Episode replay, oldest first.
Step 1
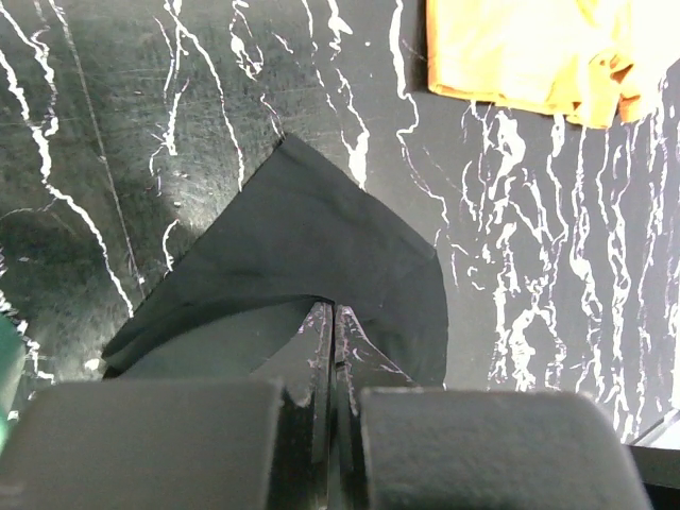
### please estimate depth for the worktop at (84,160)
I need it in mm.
174

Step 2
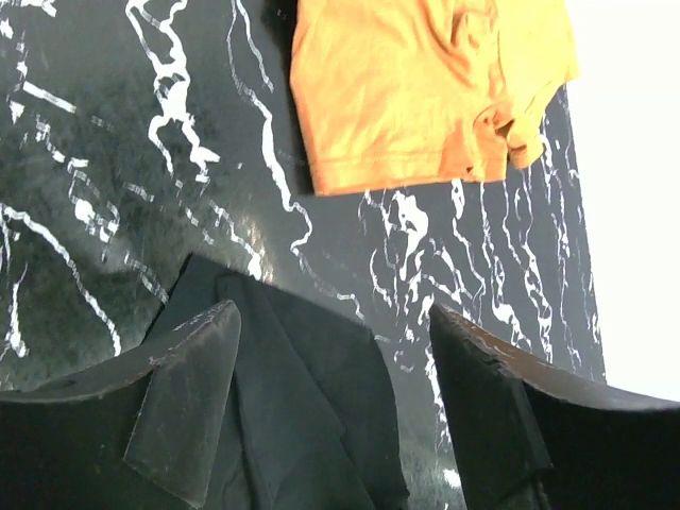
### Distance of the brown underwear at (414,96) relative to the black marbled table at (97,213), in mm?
201

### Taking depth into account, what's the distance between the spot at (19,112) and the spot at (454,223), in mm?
262

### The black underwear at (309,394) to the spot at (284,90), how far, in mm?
171

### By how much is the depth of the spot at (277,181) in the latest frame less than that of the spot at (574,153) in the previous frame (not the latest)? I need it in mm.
104

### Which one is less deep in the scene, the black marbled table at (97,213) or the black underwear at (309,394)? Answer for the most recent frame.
black marbled table

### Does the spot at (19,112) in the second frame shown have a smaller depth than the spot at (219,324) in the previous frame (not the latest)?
yes

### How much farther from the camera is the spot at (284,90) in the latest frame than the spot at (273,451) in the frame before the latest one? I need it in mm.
185

